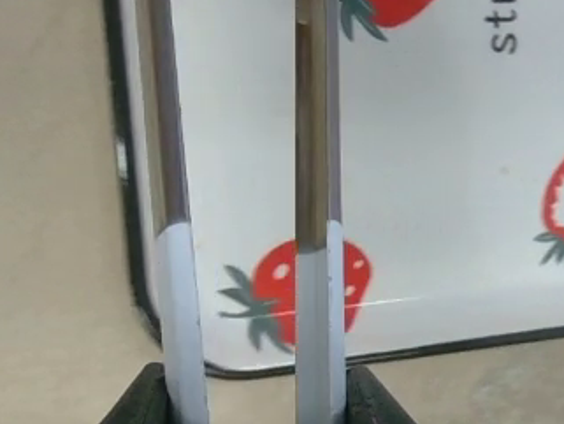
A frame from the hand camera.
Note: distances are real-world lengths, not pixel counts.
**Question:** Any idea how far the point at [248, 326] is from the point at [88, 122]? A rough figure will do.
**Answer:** 10 centimeters.

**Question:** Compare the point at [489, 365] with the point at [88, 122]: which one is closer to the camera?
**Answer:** The point at [88, 122].

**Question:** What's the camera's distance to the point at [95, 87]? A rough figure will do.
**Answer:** 29 centimeters.

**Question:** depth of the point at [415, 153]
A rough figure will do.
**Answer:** 32 centimeters.

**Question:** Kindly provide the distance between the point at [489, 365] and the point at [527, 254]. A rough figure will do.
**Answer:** 5 centimeters.

